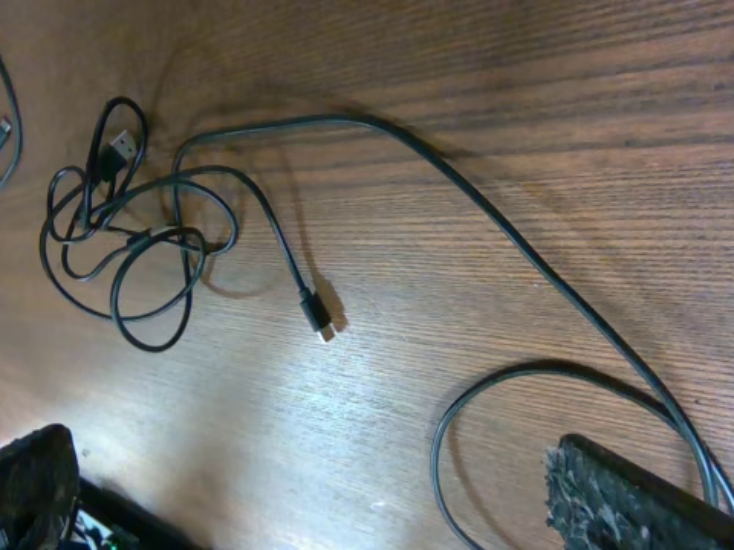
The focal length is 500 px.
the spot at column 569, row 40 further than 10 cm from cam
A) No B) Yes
B)
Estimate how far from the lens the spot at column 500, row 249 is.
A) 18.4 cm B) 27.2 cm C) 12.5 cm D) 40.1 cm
A)
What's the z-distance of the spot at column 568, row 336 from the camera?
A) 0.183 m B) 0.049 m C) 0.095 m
A)
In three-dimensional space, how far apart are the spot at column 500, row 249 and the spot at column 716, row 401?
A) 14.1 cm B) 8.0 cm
B)
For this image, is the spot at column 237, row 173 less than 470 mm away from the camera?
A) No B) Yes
B)
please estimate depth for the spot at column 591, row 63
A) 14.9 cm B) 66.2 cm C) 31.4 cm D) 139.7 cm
A)
